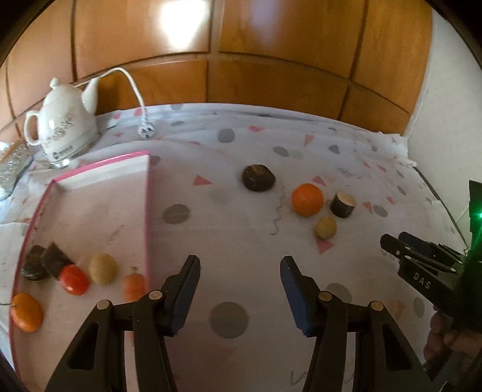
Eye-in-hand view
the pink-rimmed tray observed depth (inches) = 7.0
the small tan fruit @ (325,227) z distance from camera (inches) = 7.2
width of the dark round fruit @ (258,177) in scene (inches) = 1.8
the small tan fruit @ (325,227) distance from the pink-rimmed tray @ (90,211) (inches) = 11.2
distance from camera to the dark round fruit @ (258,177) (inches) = 9.0
